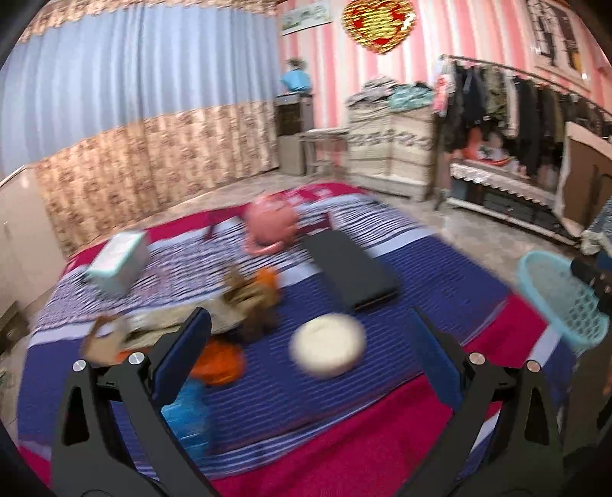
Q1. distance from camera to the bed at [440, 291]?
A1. 25.3 centimetres.

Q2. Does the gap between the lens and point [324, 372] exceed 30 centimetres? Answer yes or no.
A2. No.

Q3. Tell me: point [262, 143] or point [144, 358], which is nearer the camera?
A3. Point [144, 358].

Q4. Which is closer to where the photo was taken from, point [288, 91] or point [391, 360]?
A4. Point [391, 360].

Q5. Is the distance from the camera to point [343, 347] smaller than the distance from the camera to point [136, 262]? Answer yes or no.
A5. Yes.

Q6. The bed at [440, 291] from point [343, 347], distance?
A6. 15.1 centimetres.

